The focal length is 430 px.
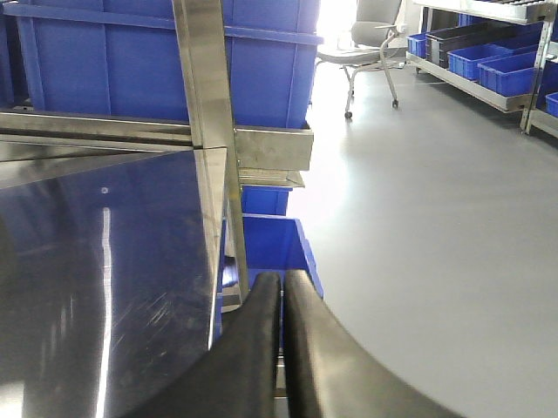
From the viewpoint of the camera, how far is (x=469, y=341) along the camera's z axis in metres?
1.336

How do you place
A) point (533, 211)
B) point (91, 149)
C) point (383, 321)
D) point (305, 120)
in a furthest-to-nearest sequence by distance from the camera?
point (533, 211)
point (383, 321)
point (305, 120)
point (91, 149)

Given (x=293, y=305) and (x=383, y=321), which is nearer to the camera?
(x=293, y=305)

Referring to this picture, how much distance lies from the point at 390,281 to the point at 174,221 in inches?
50.50

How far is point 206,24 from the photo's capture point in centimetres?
58.4

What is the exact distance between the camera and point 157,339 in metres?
0.318

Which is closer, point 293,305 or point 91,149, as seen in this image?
point 293,305

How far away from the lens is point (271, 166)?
757 millimetres

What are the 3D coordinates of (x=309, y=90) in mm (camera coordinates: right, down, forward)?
(56, -185, 759)

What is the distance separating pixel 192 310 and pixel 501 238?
1.796 m

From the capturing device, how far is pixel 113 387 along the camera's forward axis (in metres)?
0.282

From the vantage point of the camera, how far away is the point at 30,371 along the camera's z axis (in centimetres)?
29.5

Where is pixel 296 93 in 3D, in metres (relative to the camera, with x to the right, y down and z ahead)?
(0.032, -0.176, 0.750)

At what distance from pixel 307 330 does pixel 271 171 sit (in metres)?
0.701

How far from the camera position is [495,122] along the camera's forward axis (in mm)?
3125

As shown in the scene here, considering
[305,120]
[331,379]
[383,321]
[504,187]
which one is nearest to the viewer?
[331,379]

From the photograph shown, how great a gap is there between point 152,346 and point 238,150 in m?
0.465

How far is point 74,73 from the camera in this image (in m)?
0.693

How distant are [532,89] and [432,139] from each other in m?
0.694

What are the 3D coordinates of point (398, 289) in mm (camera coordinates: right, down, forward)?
(431, 342, 1561)

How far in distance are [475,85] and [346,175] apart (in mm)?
1514

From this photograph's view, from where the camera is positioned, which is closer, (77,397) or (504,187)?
(77,397)

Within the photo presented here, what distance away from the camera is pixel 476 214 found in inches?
79.14
